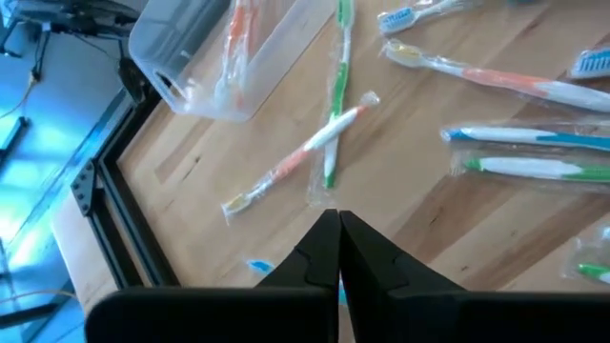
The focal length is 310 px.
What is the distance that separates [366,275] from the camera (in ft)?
0.218

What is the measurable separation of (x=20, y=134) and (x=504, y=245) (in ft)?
9.964

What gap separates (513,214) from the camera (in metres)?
0.233

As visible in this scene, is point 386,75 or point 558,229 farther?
point 386,75

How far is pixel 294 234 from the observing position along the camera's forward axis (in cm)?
30.9

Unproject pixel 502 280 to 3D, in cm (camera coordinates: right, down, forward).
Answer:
(14.9, 8.1, 23.3)

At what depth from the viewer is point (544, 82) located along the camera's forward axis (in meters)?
0.228

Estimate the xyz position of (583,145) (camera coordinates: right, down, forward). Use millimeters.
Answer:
(196, -20, 216)

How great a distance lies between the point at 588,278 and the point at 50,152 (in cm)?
269.1

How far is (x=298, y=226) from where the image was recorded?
309 millimetres

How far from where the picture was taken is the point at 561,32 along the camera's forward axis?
0.228 metres

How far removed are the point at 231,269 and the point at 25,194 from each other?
2644 millimetres

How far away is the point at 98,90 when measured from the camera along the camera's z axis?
1885 mm

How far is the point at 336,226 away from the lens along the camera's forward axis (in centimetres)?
8.8

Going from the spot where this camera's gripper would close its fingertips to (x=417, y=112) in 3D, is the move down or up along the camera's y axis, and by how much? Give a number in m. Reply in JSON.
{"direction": "up", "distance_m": 0.072}

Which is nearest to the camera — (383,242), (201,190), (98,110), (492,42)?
(383,242)

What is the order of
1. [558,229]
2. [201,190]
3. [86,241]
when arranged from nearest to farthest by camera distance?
[558,229], [201,190], [86,241]

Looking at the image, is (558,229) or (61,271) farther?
(61,271)

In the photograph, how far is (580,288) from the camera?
213 millimetres

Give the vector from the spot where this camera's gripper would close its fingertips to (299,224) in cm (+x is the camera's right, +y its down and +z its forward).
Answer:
(-1.7, 3.1, 19.9)

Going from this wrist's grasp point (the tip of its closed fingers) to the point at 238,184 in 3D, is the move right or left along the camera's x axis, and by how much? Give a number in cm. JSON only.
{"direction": "left", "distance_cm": 8.6}

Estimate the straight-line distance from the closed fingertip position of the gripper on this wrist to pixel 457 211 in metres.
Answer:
0.179

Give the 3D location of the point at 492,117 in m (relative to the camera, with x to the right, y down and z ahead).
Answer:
(0.147, -0.045, 0.244)

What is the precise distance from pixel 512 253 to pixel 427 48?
0.182 meters

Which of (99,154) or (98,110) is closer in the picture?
(99,154)

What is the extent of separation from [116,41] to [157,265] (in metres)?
1.970

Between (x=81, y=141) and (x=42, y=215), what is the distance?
0.619m
